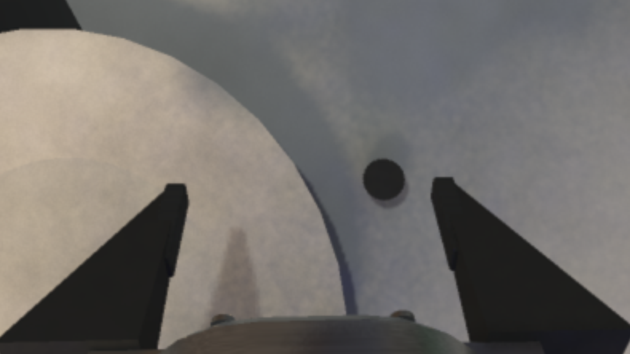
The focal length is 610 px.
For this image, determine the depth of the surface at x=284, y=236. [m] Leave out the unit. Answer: 0.217
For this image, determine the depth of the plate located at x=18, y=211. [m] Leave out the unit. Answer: 0.238
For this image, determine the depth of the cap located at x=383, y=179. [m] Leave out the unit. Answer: 0.222
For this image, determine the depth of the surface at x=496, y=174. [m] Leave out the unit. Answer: 0.230
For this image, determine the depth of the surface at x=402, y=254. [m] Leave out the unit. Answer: 0.234
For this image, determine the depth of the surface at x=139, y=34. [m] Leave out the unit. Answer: 0.237
